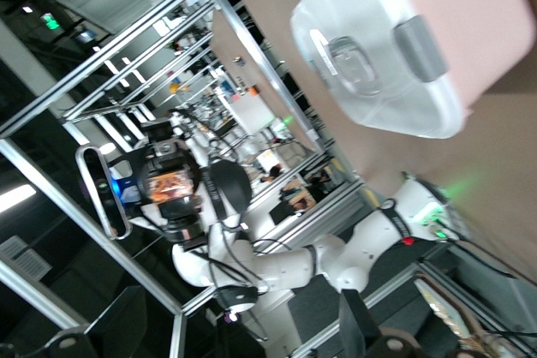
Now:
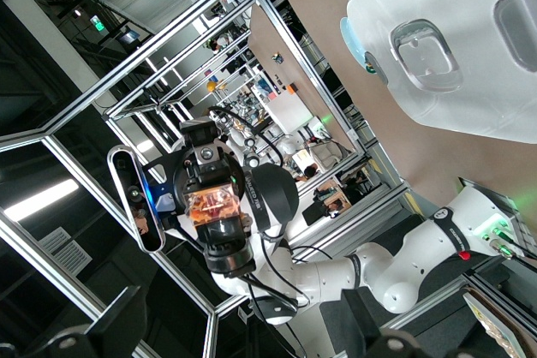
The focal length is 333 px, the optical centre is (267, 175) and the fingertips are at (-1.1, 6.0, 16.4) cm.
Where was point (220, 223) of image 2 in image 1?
[176, 201]
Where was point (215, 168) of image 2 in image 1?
[172, 158]
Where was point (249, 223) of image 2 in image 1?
[201, 202]
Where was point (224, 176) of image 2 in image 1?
[179, 164]
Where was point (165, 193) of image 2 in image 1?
[131, 186]
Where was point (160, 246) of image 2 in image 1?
[125, 233]
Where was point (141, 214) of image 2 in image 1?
[109, 204]
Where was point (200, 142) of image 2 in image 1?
[160, 138]
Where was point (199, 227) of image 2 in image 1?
[160, 205]
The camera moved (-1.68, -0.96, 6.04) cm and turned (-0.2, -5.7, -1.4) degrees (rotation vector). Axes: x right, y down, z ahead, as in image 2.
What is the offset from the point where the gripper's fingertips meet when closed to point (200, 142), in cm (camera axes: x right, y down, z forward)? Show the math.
Same point in image 1: (160, 138)
Lens distortion: small
Without the rotation = (160, 138) rotated by (0.2, 5.7, 1.4) degrees = (196, 136)
Shift in y = 136 - 142 = -6 px, too small to triangulate
Estimated depth: about 24.5 cm
Right of the camera = (x - centre x) * depth / focal length = (200 - 267) * 24.5 / 333 = -4.9 cm
Down from the camera = (y - centre y) * depth / focal length = (142 - 175) * 24.5 / 333 = -2.4 cm
Offset = (right, down, depth) - fingertips = (-4.9, -2.4, 24.5) - (-1.1, 6.0, 16.4) = (-3.8, -8.4, 8.1) cm
Between the fingers? no
